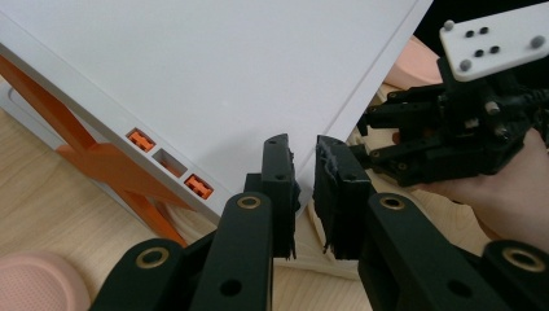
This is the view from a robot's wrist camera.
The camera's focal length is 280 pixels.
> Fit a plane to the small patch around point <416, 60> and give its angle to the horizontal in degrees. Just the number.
2
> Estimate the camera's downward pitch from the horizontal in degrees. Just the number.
59
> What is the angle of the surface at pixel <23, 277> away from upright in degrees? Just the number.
81
